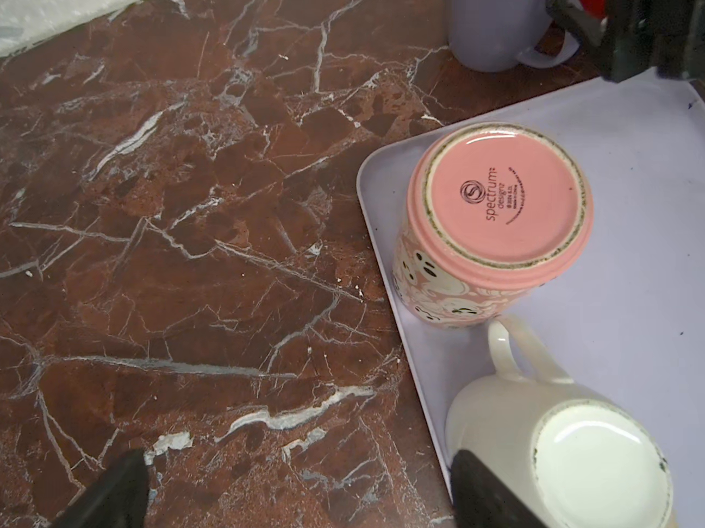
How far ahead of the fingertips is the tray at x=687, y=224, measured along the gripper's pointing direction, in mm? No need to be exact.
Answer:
187 millimetres.
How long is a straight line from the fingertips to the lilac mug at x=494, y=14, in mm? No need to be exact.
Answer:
333 millimetres.
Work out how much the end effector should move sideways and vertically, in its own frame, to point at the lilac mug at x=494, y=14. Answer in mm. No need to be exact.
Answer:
152 millimetres right; 123 millimetres up.
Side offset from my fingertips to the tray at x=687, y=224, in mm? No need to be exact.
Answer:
284 millimetres right.
